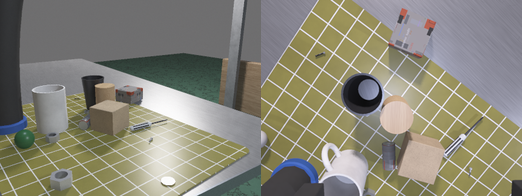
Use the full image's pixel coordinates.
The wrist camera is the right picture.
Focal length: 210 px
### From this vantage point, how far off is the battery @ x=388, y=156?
40 cm

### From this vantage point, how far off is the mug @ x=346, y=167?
34 cm

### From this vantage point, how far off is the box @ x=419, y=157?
36 cm

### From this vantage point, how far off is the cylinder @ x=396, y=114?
33 cm

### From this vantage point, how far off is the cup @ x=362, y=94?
40 cm

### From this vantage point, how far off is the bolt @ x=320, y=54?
39 cm

